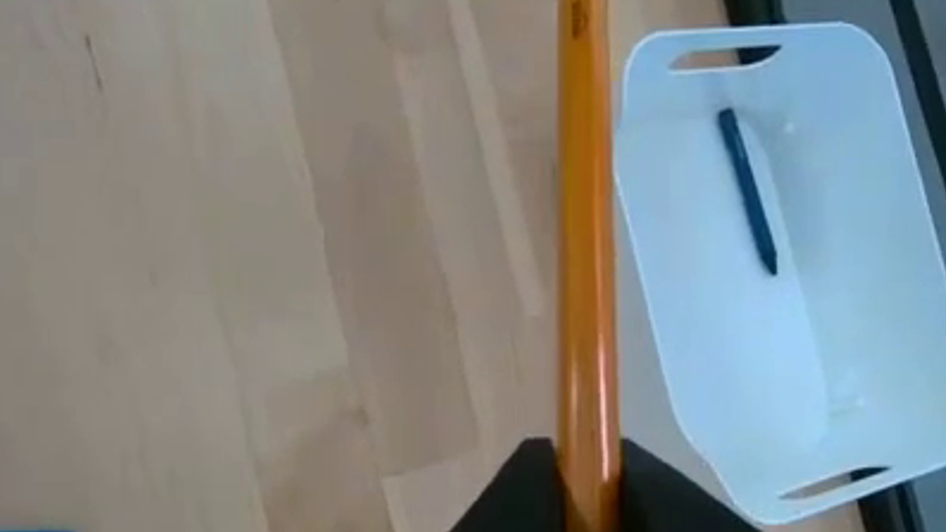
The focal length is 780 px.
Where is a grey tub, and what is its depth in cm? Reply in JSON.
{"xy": [818, 382], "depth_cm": 40.1}
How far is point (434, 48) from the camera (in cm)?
36.0
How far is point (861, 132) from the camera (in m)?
0.36
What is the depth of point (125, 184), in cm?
30.5
